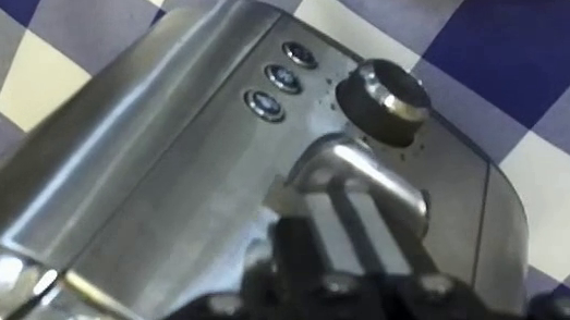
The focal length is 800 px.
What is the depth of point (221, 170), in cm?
18.8
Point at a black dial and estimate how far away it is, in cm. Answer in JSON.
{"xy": [385, 99], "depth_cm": 22.6}
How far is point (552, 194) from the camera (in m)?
0.274
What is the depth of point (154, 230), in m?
0.166
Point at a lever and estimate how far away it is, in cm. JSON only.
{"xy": [361, 167], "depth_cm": 20.0}
